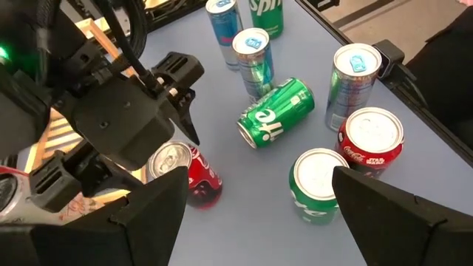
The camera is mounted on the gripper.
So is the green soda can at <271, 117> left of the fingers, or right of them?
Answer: right
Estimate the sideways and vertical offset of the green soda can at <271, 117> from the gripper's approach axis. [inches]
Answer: right: 1.5 in / down: 1.6 in
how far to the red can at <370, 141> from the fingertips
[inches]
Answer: roughly 7.4 in
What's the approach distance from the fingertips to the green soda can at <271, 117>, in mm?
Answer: roughly 249 mm
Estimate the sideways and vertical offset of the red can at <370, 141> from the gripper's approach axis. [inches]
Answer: right: 5.0 in / down: 1.4 in
